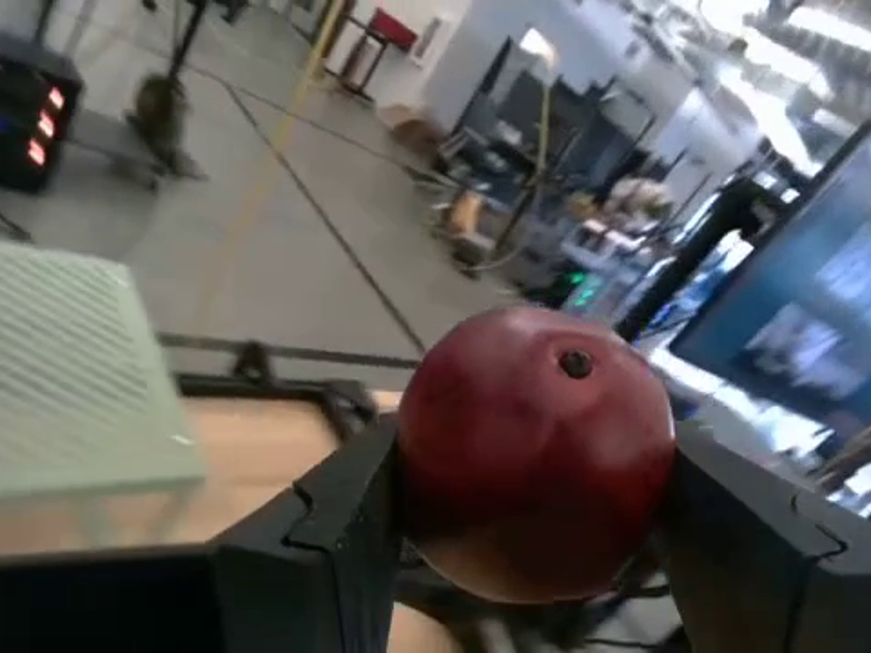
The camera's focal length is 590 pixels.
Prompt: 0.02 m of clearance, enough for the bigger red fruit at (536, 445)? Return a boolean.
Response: false

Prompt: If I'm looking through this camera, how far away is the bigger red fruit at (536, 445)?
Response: 7.8 cm

